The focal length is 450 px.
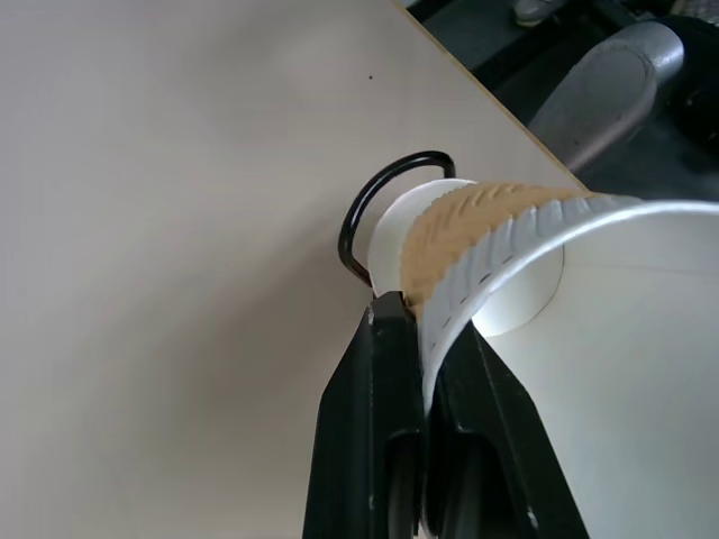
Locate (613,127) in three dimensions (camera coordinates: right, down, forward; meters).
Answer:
(0.258, -0.146, 0.444)

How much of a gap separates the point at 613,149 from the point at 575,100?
0.068 m

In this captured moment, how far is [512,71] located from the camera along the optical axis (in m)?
0.946

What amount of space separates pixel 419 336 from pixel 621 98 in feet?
1.577

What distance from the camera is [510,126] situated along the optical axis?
0.308 metres

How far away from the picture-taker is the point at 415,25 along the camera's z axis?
0.334 m

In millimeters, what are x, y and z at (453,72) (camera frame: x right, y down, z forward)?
(69, -146, 322)

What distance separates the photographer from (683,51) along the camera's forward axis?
420 mm

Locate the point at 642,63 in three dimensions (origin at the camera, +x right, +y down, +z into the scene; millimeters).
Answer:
(272, -201, 421)

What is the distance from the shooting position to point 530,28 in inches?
37.86

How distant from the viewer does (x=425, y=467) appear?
6.0 cm

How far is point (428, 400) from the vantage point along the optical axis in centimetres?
6.4

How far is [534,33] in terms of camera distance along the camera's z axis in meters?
0.954

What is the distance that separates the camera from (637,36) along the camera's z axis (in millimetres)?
428
